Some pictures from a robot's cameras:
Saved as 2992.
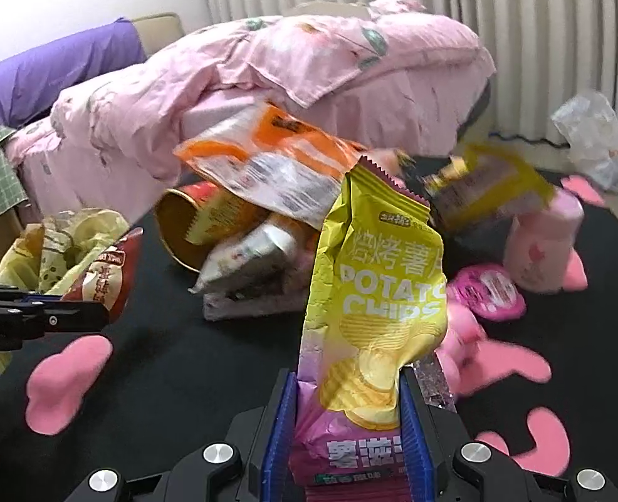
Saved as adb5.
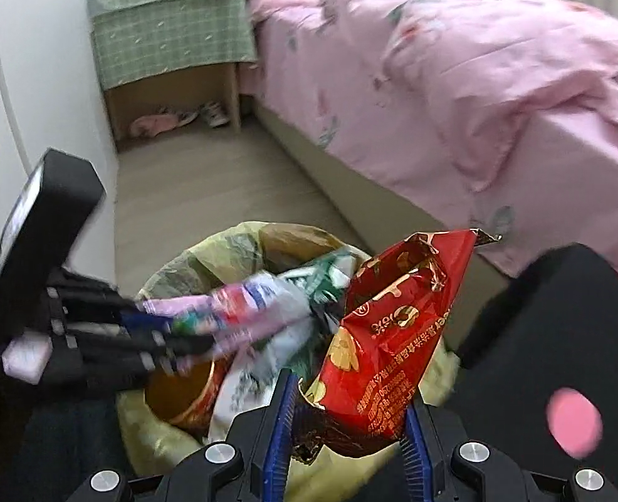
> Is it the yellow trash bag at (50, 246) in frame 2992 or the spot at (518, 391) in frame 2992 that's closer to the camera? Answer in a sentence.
Depth-wise, of the yellow trash bag at (50, 246) in frame 2992 and the spot at (518, 391) in frame 2992, the nearer is the spot at (518, 391) in frame 2992.
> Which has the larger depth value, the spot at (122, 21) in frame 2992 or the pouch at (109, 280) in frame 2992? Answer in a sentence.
Given the spot at (122, 21) in frame 2992 and the pouch at (109, 280) in frame 2992, the farther one from the lens is the spot at (122, 21) in frame 2992.
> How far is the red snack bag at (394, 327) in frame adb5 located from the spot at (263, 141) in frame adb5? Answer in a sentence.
As the crow flies, the red snack bag at (394, 327) in frame adb5 to the spot at (263, 141) in frame adb5 is 63.2 inches.
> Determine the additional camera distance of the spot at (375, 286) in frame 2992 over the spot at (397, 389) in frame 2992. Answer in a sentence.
The difference in camera distance, the spot at (375, 286) in frame 2992 minus the spot at (397, 389) in frame 2992, is 0.8 inches.
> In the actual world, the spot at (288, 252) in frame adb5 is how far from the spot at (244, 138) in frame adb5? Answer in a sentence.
As the crow flies, the spot at (288, 252) in frame adb5 to the spot at (244, 138) in frame adb5 is 56.3 inches.
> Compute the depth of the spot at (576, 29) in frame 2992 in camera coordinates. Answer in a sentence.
Along the camera's viewing axis, the spot at (576, 29) in frame 2992 is 57.9 inches out.
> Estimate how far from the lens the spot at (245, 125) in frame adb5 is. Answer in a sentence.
From where the picture was taken, the spot at (245, 125) in frame adb5 is about 68.5 inches away.
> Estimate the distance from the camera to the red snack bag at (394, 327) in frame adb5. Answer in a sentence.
The camera is separated from the red snack bag at (394, 327) in frame adb5 by 3.8 inches.
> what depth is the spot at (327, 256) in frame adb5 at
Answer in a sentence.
Relative to the camera, the spot at (327, 256) in frame adb5 sits at a depth of 12.3 inches.
